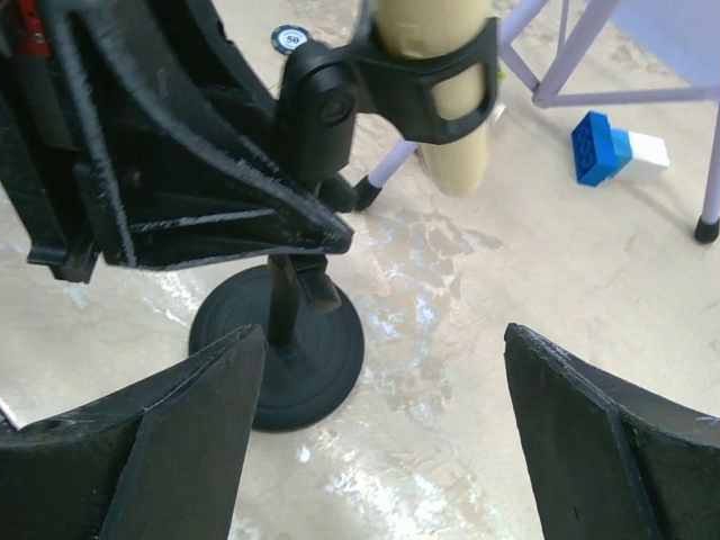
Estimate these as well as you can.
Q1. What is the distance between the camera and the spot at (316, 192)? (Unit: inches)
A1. 7.2 inches

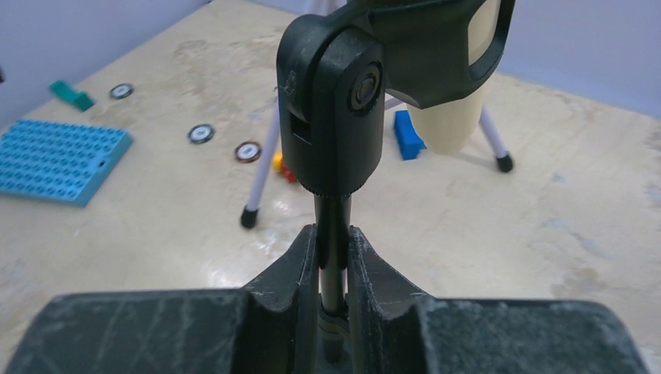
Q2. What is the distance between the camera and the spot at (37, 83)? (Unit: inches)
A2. 24.0 inches

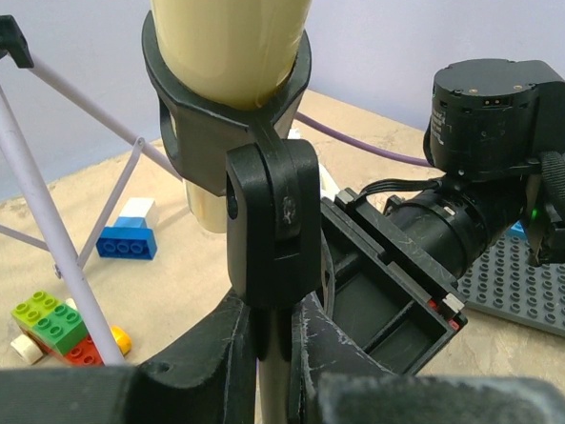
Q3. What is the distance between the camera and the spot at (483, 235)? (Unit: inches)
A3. 9.6 inches

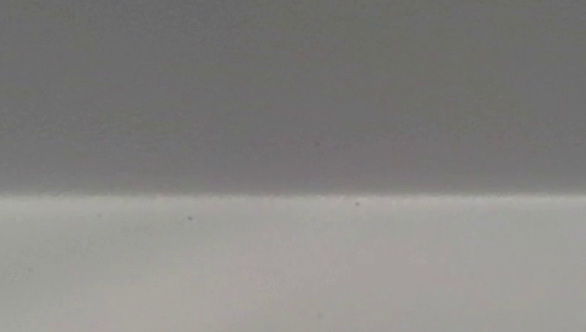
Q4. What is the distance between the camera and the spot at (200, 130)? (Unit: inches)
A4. 3.1 inches

